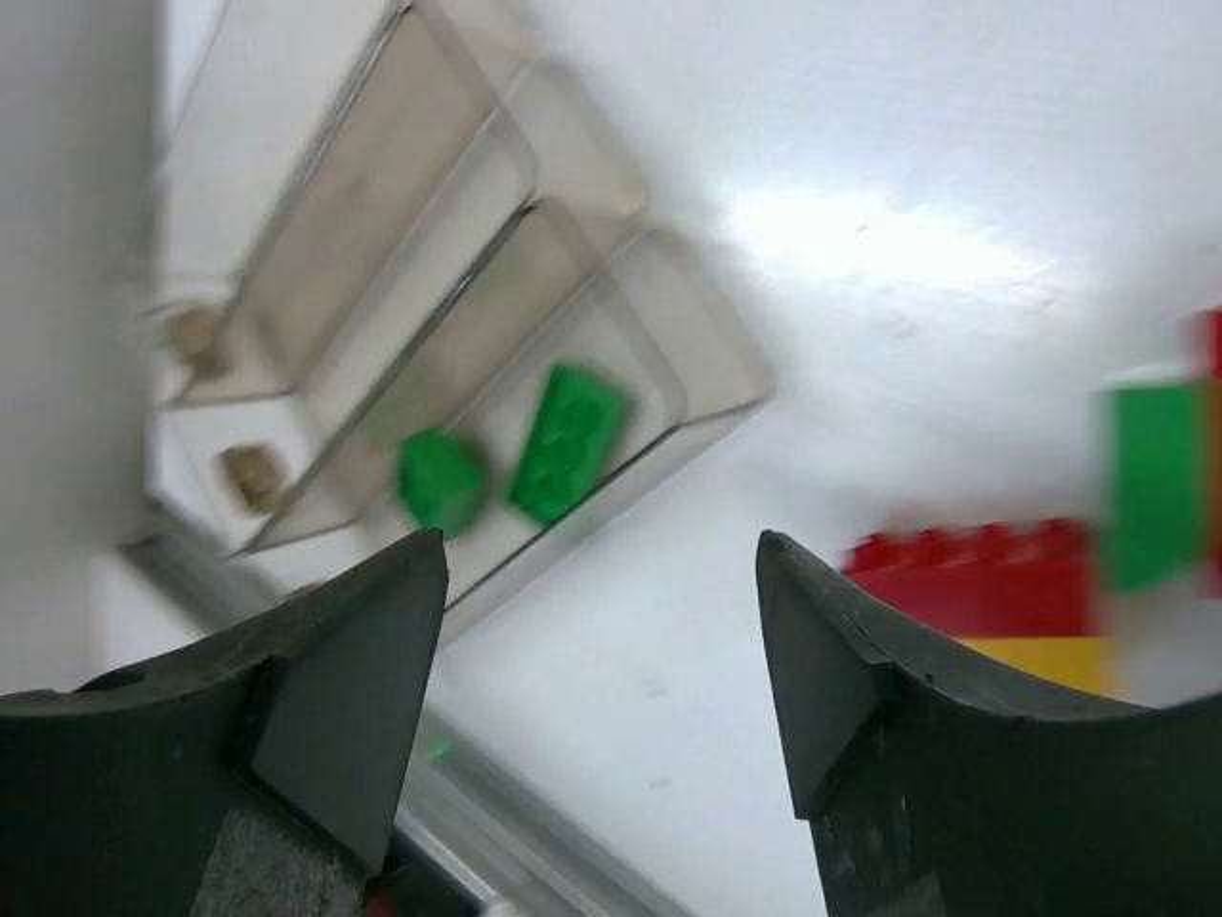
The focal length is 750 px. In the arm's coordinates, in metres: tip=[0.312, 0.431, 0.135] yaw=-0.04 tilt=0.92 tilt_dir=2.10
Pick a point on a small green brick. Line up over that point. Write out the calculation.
Small green brick: at (583, 411)
Spot straight below the gripper: (815, 474)
Error right in the picture ≈ -0.083 m
Error up in the picture ≈ 0.017 m
Picture right, in the arm's axes = (cos(yaw), sin(yaw)) = (cos(-0.04), sin(-0.04)) = (0.999, -0.040)
Picture up, in the arm's axes = (-sin(yaw), cos(yaw)) = (0.040, 0.999)
Move = error right × picture right + error up × picture up = -0.083 × (0.999, -0.040) + 0.017 × (0.040, 0.999) = (-0.082, 0.020) m
New position = tip + move = (0.312, 0.431) + (-0.082, 0.020) = (0.230, 0.451) m
Length of the move = √((-0.082)² + 0.020²) = 0.084 m
Lined up to begin with (within 0.02 m)? 0.084 ≥ 0.02, so no
